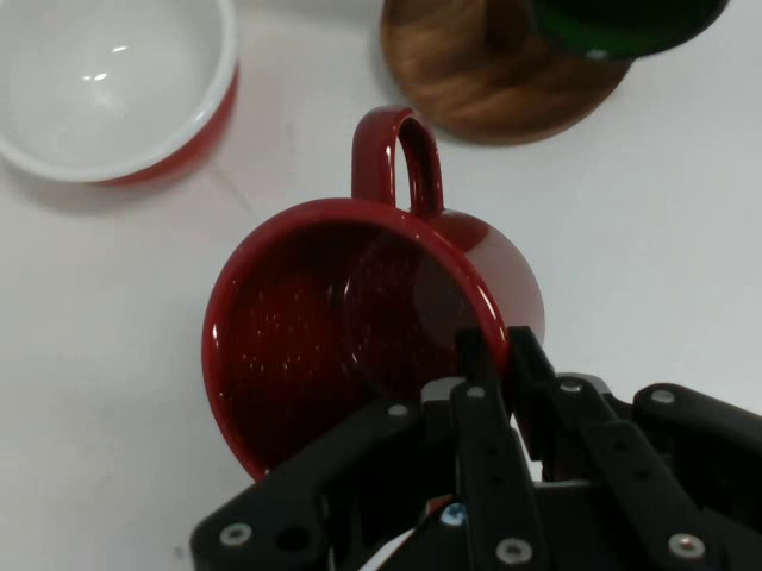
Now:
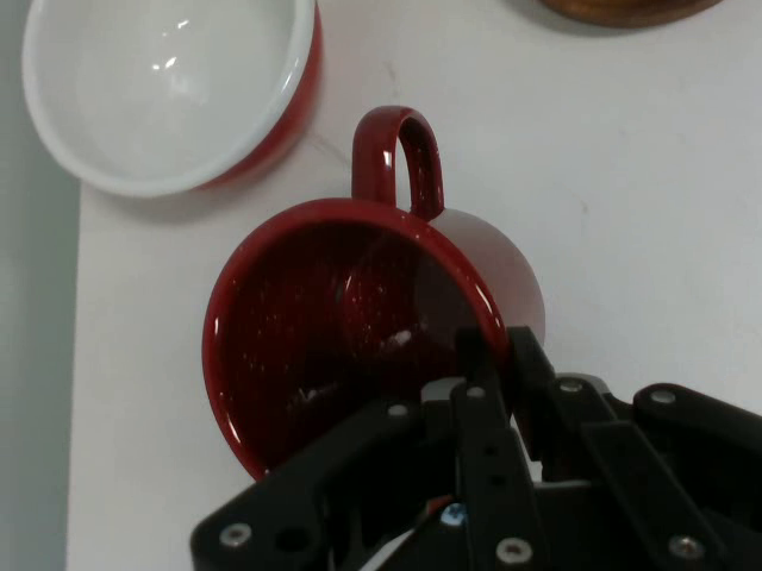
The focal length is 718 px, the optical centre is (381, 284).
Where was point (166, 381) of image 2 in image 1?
[26, 351]
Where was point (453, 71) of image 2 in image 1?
[340, 142]
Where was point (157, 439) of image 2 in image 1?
[5, 403]
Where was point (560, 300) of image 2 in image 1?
hidden
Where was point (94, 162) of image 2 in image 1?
[12, 142]
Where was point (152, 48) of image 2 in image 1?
[87, 61]
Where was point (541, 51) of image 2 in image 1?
hidden
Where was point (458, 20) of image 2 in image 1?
[352, 104]
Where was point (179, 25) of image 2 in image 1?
[115, 48]
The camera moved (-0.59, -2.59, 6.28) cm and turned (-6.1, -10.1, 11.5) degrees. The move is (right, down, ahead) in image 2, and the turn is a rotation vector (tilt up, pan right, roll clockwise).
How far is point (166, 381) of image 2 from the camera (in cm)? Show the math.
Match in image 1: (26, 351)
Lens distortion: small
Corrected for the turn = (26, 351) rotated by (6.1, 10.1, -11.5) degrees = (185, 325)
Parallax in y = 325 - 381 = -56 px
Pixels from centre = 325 - 284 = 41 px
Depth = (focal length * move down - pixels from centre * move ahead) / parallax = (718 * (-2.59) - 41 * 6.28) / (-56) = (-1859.62 - 257.48) / (-56) = -2117.1 / (-56) = 37.8 cm
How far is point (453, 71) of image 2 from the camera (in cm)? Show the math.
Match in image 1: (340, 142)
Lens distortion: small
Corrected for the turn = (340, 142) rotated by (6.1, 10.1, -11.5) degrees = (431, 59)
Parallax in x = 431 - 453 = -22 px
Pixels from centre = 431 - 381 = 50 px
Depth = (focal length * move right - pixels from centre * move ahead) / parallax = (718 * (-0.59) - 50 * 6.28) / (-22) = (-423.62 - 314) / (-22) = -737.62 / (-22) = 33.5 cm
